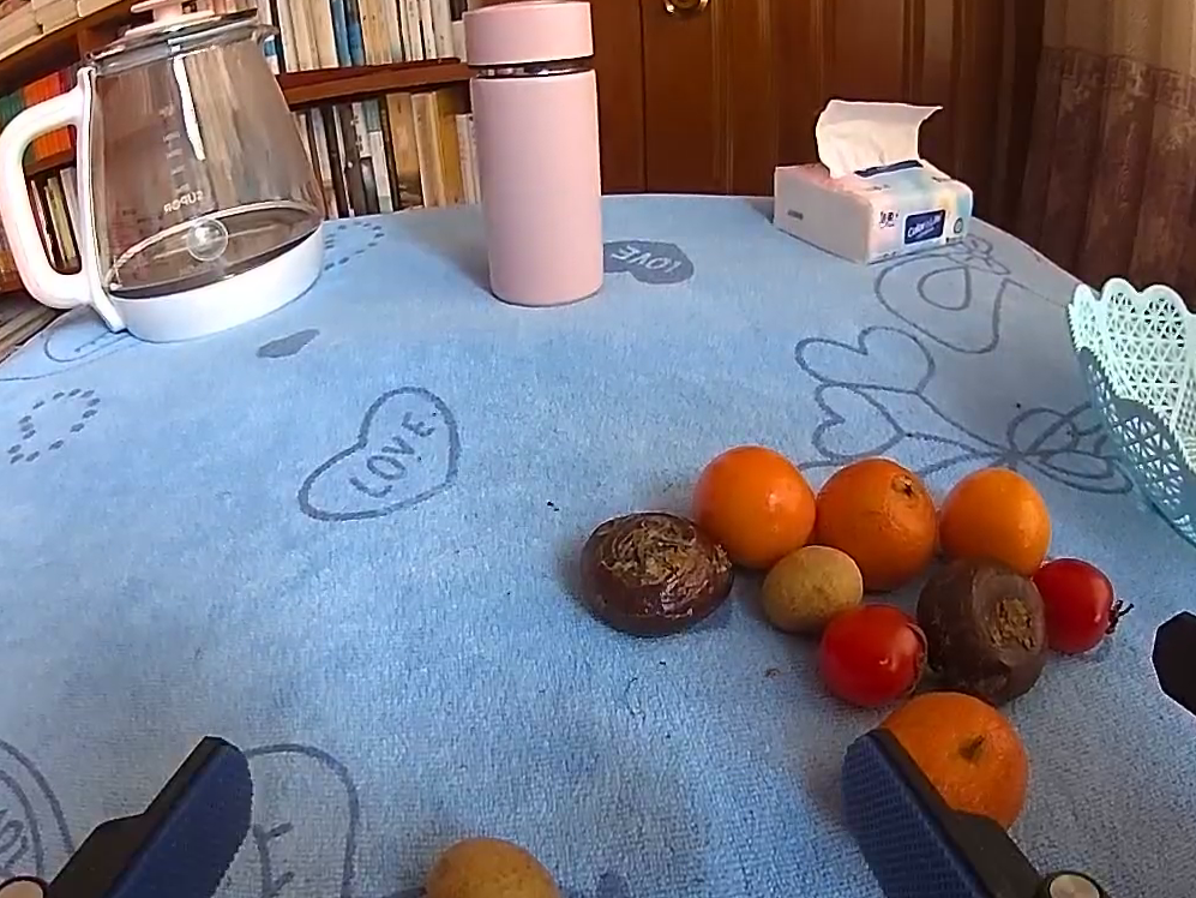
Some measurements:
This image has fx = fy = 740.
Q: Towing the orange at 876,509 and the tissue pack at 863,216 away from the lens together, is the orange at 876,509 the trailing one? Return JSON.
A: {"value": "yes"}
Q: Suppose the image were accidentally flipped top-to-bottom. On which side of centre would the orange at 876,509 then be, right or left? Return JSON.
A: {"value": "right"}
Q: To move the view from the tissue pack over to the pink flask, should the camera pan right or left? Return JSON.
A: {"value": "left"}
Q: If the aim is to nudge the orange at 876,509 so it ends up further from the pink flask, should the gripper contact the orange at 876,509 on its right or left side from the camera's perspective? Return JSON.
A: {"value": "left"}
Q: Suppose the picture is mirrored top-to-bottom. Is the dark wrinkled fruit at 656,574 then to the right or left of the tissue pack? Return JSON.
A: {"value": "left"}
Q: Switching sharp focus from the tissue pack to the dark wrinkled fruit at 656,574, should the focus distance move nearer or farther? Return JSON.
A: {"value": "nearer"}
